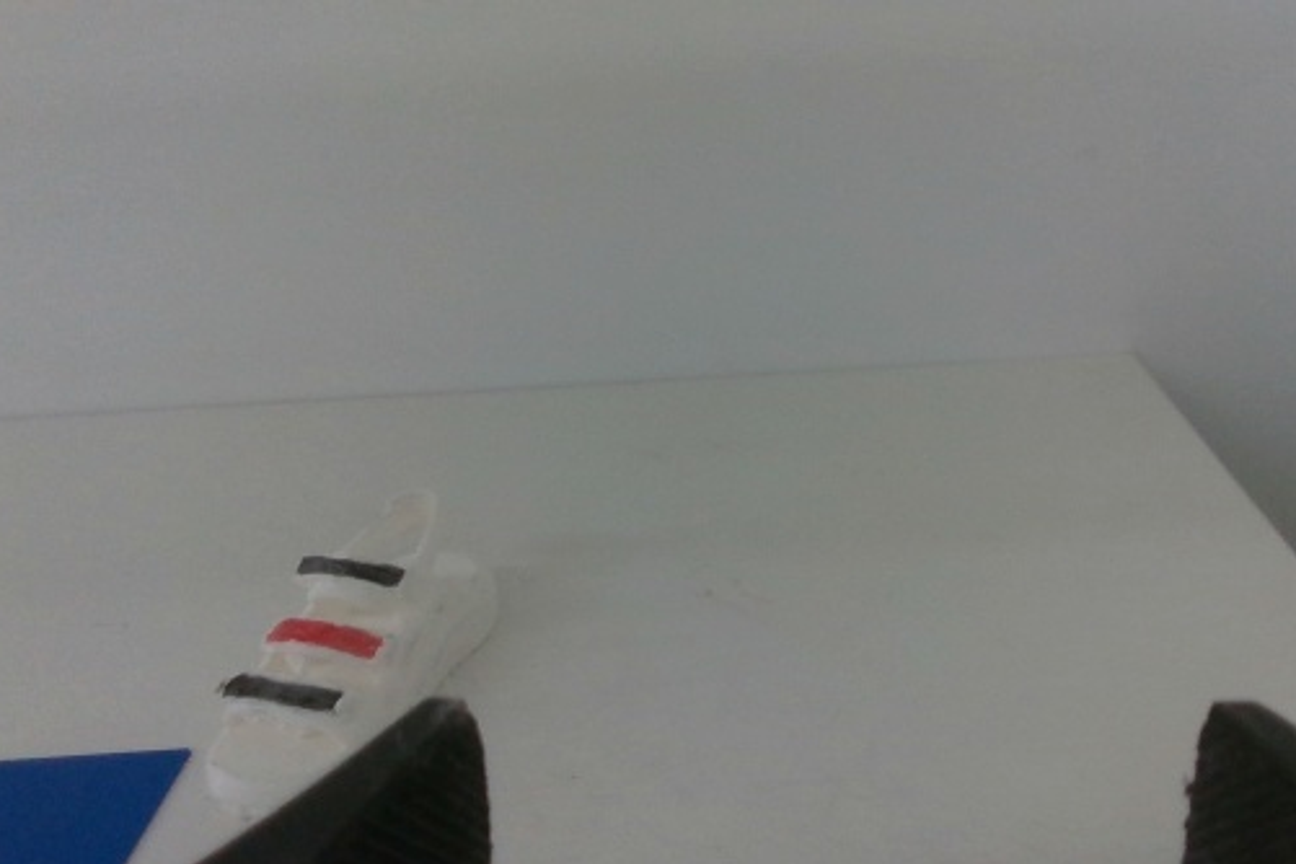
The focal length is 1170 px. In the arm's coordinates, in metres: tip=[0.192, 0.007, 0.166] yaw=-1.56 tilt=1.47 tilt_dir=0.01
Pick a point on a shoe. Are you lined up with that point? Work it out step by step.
Shoe: pixel (353, 655)
Going straight down, the gripper lands: below the image
Gap right in the image ≈ -0.149 m
Gap up in the image ≈ 0.221 m
Image right, in the arm's axes = (cos(yaw), sin(yaw)) = (cos(-1.56), sin(-1.56)) = (0.011, -1.000)
Image up, in the arm's axes = (-sin(yaw), cos(yaw)) = (1.000, 0.011)
Move = gap right * image right + gap up * image up = -0.149 * (0.011, -1.000) + 0.221 * (1.000, 0.011) = (0.219, 0.151) m
Target = tip + move = (0.192, 0.007) + (0.219, 0.151) = (0.411, 0.158) m
Distance to move = sqrt(0.219^2 + 0.151^2) = 0.266 m
Lined up (within 0.02 m)? 0.266 >= 0.02, so no
